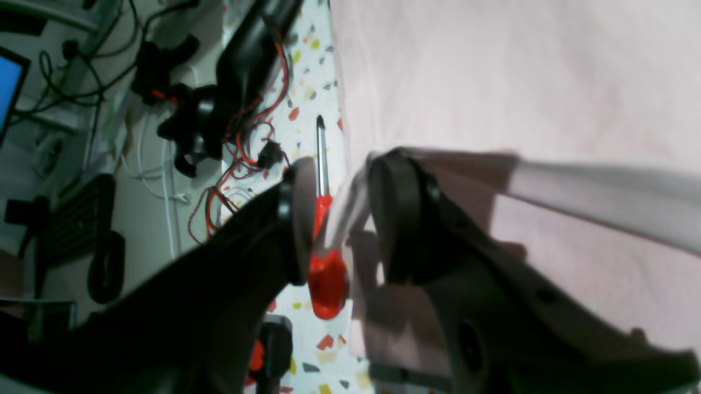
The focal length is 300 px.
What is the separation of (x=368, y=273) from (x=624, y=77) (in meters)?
0.168

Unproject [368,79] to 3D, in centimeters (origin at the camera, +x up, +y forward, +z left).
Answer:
(9.5, 23.3, -0.9)

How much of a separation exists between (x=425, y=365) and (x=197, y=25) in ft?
1.859

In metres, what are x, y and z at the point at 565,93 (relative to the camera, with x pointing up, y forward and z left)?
(0.054, 0.148, -0.105)

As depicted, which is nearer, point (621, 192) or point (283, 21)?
point (621, 192)

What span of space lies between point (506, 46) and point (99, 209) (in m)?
0.644

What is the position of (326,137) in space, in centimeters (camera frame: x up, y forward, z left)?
(5.3, 25.4, 2.5)

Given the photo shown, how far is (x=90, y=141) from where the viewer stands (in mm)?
698

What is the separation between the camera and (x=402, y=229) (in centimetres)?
8.4

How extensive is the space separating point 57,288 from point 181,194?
0.552m

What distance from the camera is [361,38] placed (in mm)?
248

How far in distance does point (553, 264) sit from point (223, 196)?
29.6 cm

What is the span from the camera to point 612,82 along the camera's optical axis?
0.449 ft

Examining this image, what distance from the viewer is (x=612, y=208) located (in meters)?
0.130

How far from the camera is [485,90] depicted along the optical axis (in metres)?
0.173

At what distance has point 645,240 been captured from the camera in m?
0.122

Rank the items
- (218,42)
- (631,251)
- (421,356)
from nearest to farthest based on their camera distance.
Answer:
(631,251)
(421,356)
(218,42)

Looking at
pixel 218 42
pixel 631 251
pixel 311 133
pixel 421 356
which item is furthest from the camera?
pixel 218 42

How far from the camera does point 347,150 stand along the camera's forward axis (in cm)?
23.4

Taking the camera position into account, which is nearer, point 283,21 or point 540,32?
point 540,32

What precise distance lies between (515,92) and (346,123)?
0.123 m

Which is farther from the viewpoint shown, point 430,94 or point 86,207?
point 86,207

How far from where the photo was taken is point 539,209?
0.146 m
